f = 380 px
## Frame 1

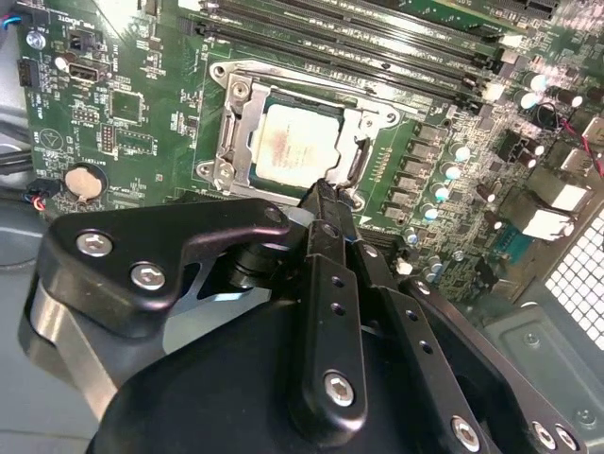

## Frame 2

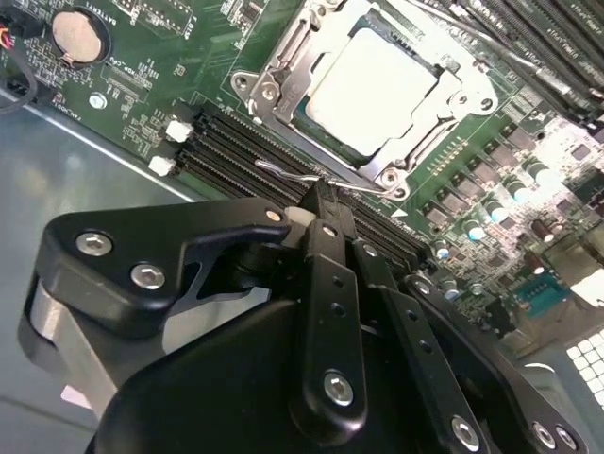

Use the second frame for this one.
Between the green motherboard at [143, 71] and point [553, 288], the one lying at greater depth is point [553, 288].
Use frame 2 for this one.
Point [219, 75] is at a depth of 16.5 cm.
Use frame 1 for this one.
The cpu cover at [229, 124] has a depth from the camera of 19.7 cm.
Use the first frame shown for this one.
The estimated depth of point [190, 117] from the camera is 20.1 cm.
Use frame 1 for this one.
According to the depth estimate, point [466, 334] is 10.3 cm from the camera.
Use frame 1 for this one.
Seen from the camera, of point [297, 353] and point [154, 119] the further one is point [154, 119].
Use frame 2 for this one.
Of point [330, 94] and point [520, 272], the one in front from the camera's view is point [330, 94].
